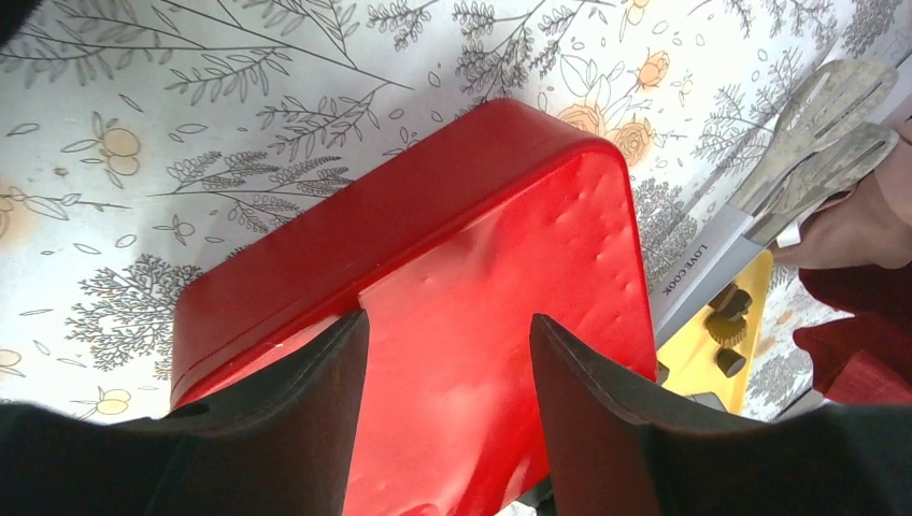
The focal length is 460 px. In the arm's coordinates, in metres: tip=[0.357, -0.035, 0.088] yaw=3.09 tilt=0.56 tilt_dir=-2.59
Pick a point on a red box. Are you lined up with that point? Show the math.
Red box: at (476, 237)
Going straight down, the gripper lands at: (437, 303)
Gap right in the picture ≈ 0.015 m
Gap up in the picture ≈ 0.022 m
Picture right, in the arm's axes = (cos(yaw), sin(yaw)) = (cos(3.09), sin(3.09)) = (-0.999, 0.052)
Picture up, in the arm's axes = (-sin(yaw), cos(yaw)) = (-0.052, -0.999)
Move = gap right × picture right + gap up × picture up = 0.015 × (-0.999, 0.052) + 0.022 × (-0.052, -0.999) = (-0.016, -0.021) m
Goal = tip + move = (0.357, -0.035) + (-0.016, -0.021) = (0.341, -0.056) m
Distance to move = √((-0.016)² + (-0.021)²) = 0.026 m
Lined up (within 0.02 m)? 0.026 ≥ 0.02, so no
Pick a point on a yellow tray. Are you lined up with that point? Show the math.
Yellow tray: at (695, 378)
Going straight down, the gripper lands at: (437, 303)
Gap right in the picture ≈ 0.302 m
Gap up in the picture ≈ -0.242 m
Picture right, in the arm's axes = (cos(yaw), sin(yaw)) = (cos(3.09), sin(3.09)) = (-0.999, 0.052)
Picture up, in the arm's axes = (-sin(yaw), cos(yaw)) = (-0.052, -0.999)
Move = gap right × picture right + gap up × picture up = 0.302 × (-0.999, 0.052) + (-0.242) × (-0.052, -0.999) = (-0.289, 0.257) m
Goal = tip + move = (0.357, -0.035) + (-0.289, 0.257) = (0.068, 0.222) m
Distance to move = √((-0.289)² + 0.257²) = 0.387 m
Lined up (within 0.02 m)? 0.387 ≥ 0.02, so no
